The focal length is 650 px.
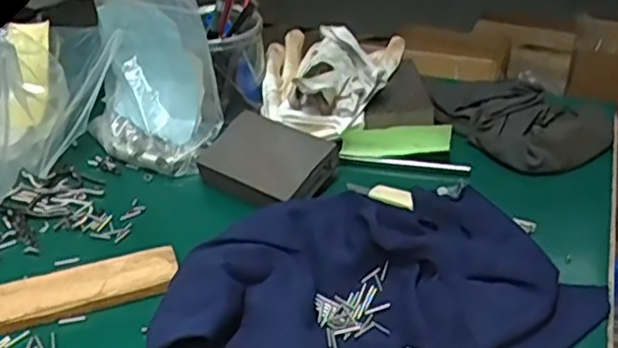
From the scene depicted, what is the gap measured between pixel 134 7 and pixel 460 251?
343 millimetres

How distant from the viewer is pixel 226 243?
0.435m

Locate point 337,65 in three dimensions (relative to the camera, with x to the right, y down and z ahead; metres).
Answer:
(0.026, -0.099, 0.598)

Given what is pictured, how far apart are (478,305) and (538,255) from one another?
0.076 meters

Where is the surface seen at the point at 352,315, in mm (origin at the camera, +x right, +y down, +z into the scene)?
(28, 93, 427)

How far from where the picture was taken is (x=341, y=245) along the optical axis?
1.481ft

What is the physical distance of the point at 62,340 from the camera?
1.397 ft

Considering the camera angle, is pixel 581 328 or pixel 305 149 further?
pixel 305 149

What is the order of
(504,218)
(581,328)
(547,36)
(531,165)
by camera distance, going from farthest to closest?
1. (547,36)
2. (531,165)
3. (504,218)
4. (581,328)

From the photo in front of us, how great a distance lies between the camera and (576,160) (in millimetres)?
552

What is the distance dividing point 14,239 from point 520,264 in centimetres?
37.3

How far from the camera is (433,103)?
0.616m

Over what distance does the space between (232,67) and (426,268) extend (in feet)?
0.939

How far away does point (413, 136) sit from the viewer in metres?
0.585

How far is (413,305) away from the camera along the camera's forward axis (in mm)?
410

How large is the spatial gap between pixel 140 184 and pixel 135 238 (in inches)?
2.66

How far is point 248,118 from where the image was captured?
573 mm

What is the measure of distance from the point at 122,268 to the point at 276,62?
0.921 ft

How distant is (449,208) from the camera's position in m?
0.501

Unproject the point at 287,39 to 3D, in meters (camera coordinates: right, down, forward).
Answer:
(-0.021, -0.137, 0.666)

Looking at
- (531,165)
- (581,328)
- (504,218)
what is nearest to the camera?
(581,328)

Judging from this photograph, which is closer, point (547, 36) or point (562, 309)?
point (562, 309)
